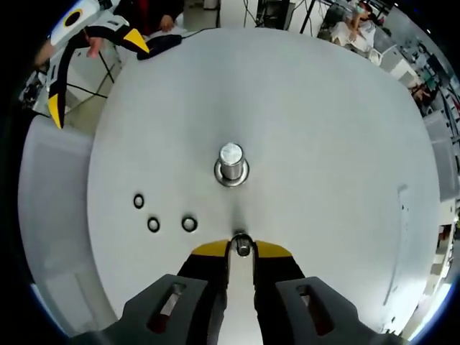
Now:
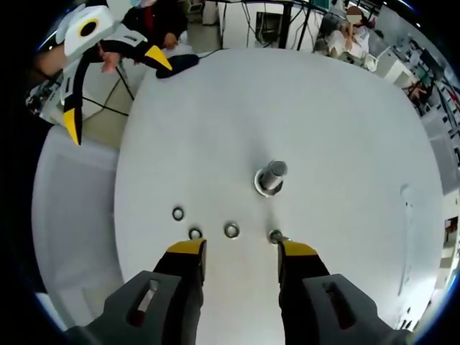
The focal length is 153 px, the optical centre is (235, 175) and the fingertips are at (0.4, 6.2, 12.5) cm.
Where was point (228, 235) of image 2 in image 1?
[185, 228]
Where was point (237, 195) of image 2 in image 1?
[198, 184]
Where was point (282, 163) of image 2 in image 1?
[237, 149]
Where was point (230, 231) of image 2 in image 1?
[187, 224]
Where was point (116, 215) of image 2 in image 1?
[89, 201]
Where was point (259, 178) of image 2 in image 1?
[220, 167]
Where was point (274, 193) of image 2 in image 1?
[238, 184]
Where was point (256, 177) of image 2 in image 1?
[218, 166]
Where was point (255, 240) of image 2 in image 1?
[216, 235]
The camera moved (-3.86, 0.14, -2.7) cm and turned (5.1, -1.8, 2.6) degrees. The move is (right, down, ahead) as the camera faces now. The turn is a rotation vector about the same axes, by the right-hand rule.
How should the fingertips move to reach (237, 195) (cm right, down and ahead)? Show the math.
Same point in image 1: (198, 184)
Lens distortion: small
Corrected for the turn = (198, 184) rotated by (-5.1, 1.8, -2.6) degrees = (203, 199)
Shift in x = 203 - 237 = -34 px
Pixels from centre = 203 - 235 = -32 px
Depth = (focal length * move right - pixels from centre * move ahead) / shift = (153 * (-3.86) - (-32) * (-2.7)) / (-34) = (-590.58 - 86.4) / (-34) = -676.98 / (-34) = 19.9 cm
Right of the camera = (x - centre x) * depth / focal length = (237 - 235) * 19.9 / 153 = 0.3 cm
Down from the camera = (y - centre y) * depth / focal length = (195 - 175) * 19.9 / 153 = 2.6 cm
Offset = (right, down, depth) - fingertips = (0.3, 2.6, 19.9) - (0.4, 6.2, 12.5) = (-0.1, -3.6, 7.4) cm
Would the fingertips close on that exact spot? no
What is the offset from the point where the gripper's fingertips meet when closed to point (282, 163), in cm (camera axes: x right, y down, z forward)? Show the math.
Same point in image 1: (237, 149)
Lens distortion: small
Corrected for the turn = (237, 149) rotated by (-5.1, 1.8, -2.6) degrees = (241, 163)
Shift in x = 241 - 282 = -41 px
Pixels from centre = 241 - 235 = 6 px
Depth = (focal length * move right - pixels from centre * move ahead) / shift = (153 * (-3.86) - 6 * (-2.7)) / (-41) = (-590.58 - (-16.2)) / (-41) = -574.38 / (-41) = 14.0 cm
Right of the camera ~ 4.5 cm
Down from the camera ~ -1.2 cm
Offset = (right, down, depth) - fingertips = (4.5, -1.2, 14.0) - (0.4, 6.2, 12.5) = (4.1, -7.4, 1.5) cm
Would the fingertips close on that exact spot? no
